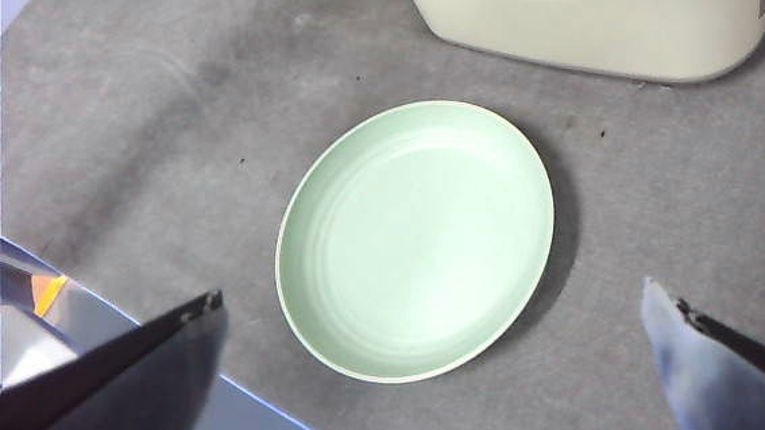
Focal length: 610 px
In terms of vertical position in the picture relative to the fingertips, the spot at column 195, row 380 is further down.
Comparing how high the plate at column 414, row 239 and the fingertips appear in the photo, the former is higher.
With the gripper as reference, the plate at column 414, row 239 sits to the left.
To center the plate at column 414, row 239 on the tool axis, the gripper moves 0.7 in to the left and 4.3 in down.
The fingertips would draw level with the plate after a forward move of 10.3 in.
